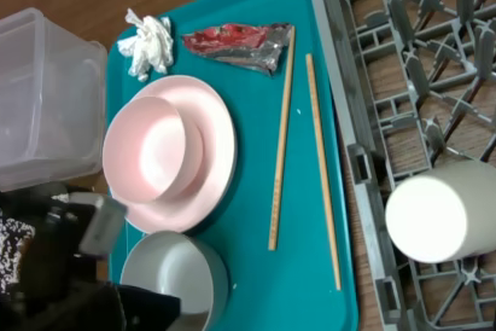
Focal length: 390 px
Would you be wrong to say the white cup at (453, 205) is in neither the centre nor the left of the picture?
Answer: no
Would tapping the white cup at (453, 205) from the right move it closer to the middle of the image?
Answer: yes
